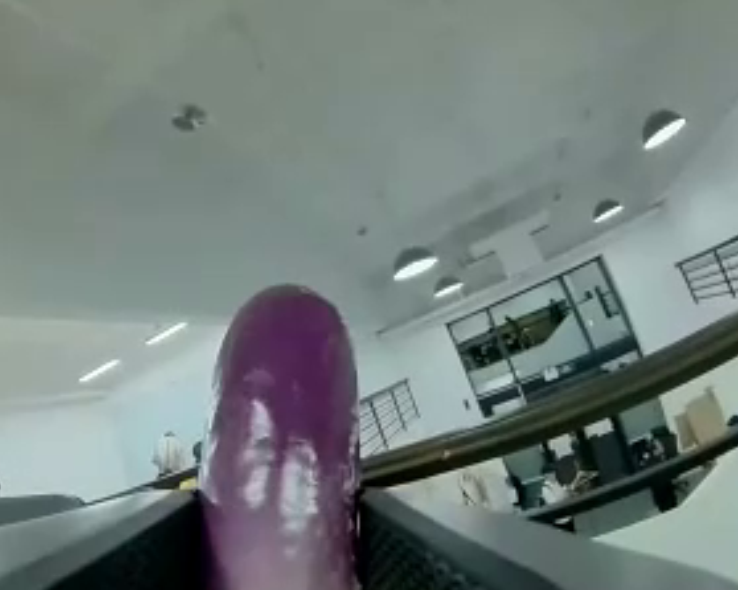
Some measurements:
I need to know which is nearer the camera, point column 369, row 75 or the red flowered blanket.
The camera can't see the red flowered blanket from here.
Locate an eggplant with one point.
column 281, row 451
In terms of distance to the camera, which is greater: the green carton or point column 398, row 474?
I can't tell, because I don't see any green carton.
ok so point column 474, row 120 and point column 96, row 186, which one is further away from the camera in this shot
The more distant is point column 474, row 120.
